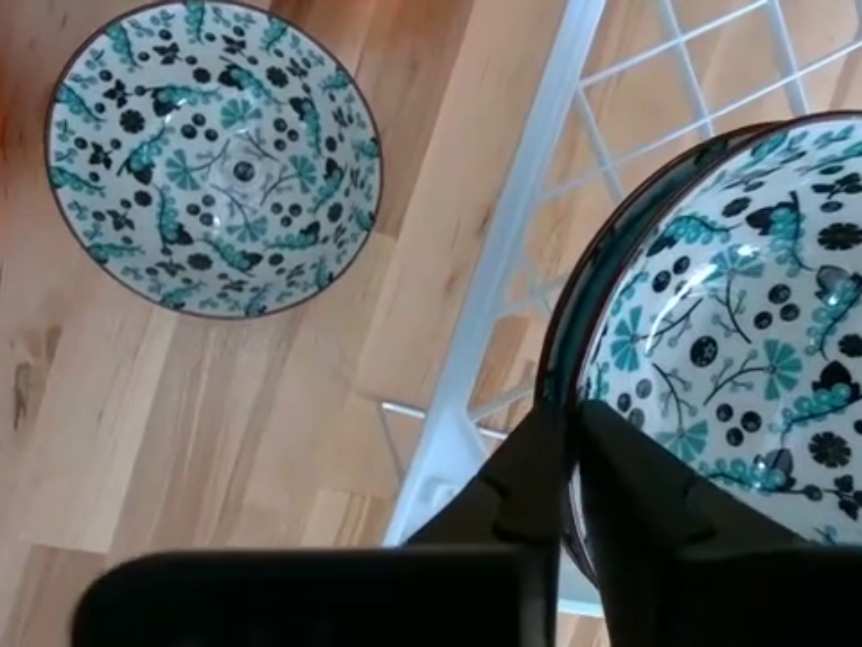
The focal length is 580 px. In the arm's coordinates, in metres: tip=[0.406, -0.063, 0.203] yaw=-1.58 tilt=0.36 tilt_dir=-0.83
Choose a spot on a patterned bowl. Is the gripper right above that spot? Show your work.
Patterned bowl: pixel (814, 342)
Where the gripper would land: (433, 315)
Offset right in the picture ~ 0.078 m
Offset up in the picture ~ 0.009 m (measured parallel to the ground, though from here the point appears below the landing spot)
Picture right, in the arm's axes = (cos(yaw), sin(yaw)) = (cos(-1.58), sin(-1.58)) = (-0.009, -1.000)
Picture up, in the arm's axes = (-sin(yaw), cos(yaw)) = (1.000, -0.009)
Move = offset right * picture right + offset up * picture up = 0.078 * (-0.009, -1.000) + 0.009 * (1.000, -0.009) = (0.008, -0.078) m
Target = tip + move = (0.406, -0.063) + (0.008, -0.078) = (0.414, -0.141) m
Length of the move = sqrt(0.008**2 + (-0.078)**2) = 0.078 m
Lined up (within 0.02 m)? 0.078 >= 0.02, so no
